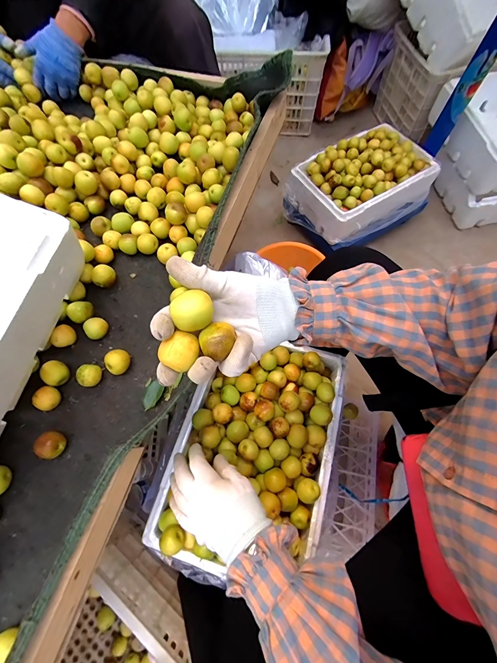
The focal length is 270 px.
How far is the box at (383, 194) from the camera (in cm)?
85.0
